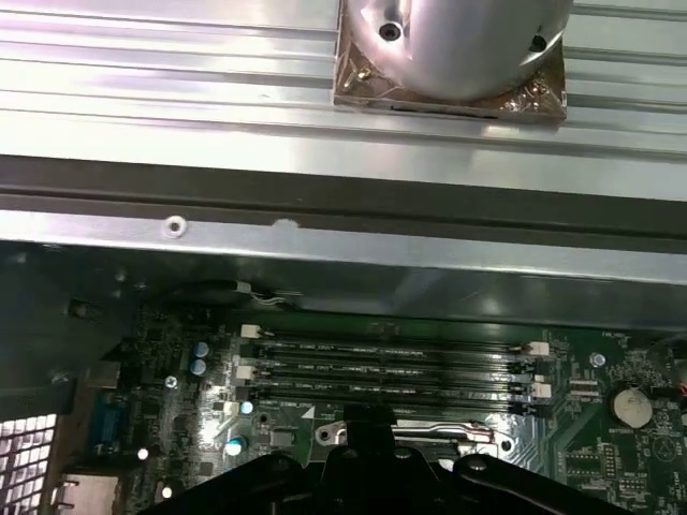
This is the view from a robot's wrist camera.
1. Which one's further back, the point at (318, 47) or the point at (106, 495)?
the point at (318, 47)
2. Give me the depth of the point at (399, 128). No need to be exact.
roughly 287 mm
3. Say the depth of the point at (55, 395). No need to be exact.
roughly 183 mm
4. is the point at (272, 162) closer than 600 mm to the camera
yes
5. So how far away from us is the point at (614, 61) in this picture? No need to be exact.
roughly 304 mm
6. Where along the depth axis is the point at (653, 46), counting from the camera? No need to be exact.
roughly 306 mm
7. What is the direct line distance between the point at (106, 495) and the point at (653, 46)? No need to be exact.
roughly 438 mm
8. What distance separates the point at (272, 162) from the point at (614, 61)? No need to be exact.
roughly 258 mm
